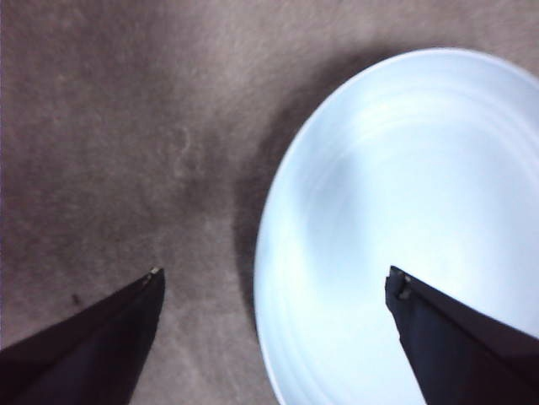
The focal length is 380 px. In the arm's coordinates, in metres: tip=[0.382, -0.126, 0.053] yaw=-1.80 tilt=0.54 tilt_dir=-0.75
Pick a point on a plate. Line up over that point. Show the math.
Plate: at (405, 219)
Spot straight below the gripper: (253, 273)
Gap right in the image ≈ 0.078 m
Gap up in the image ≈ 0.024 m
Image right, in the arm's axes = (cos(yaw), sin(yaw)) = (cos(-1.80), sin(-1.80)) = (-0.227, -0.974)
Image up, in the arm's axes = (-sin(yaw), cos(yaw)) = (0.974, -0.227)
Move = gap right × image right + gap up × image up = 0.078 × (-0.227, -0.974) + 0.024 × (0.974, -0.227) = (0.006, -0.081) m
New position = tip + move = (0.382, -0.126) + (0.006, -0.081) = (0.388, -0.207) m
Distance to move = √(0.006² + (-0.081)²) = 0.081 m
Lined up before moving (within 0.02 m)? 0.081 ≥ 0.02, so no
